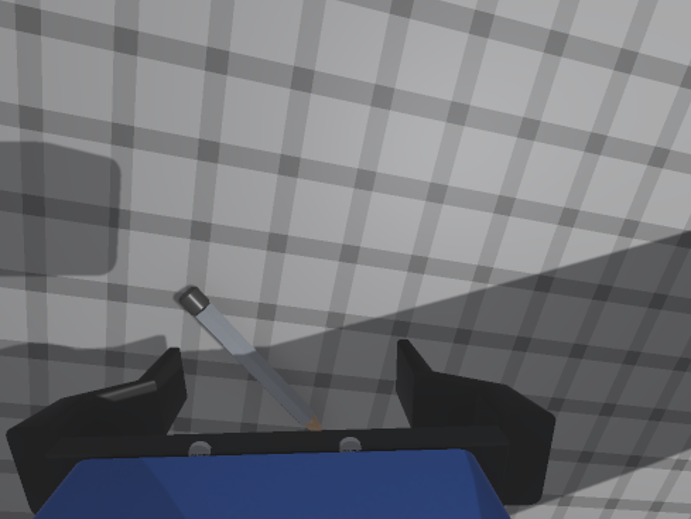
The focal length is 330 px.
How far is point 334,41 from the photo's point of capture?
11.6cm

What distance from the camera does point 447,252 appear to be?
5.72 inches

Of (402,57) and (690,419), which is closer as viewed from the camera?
(402,57)

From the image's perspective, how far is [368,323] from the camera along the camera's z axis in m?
0.146

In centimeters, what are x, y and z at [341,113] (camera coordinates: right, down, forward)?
(-0.3, -5.4, 12.2)

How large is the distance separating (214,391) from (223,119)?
0.113 metres

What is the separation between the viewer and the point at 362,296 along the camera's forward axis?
0.142 m

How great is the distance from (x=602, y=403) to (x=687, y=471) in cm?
8.1

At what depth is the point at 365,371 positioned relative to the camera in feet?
0.499

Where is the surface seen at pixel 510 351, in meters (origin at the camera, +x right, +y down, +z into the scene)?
(0.076, 0.044, 0.165)

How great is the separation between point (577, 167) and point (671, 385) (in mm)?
132

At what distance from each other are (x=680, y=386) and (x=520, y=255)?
123 mm

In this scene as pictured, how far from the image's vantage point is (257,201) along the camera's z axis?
124mm

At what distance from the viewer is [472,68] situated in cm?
12.9

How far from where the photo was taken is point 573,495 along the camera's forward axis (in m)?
0.199
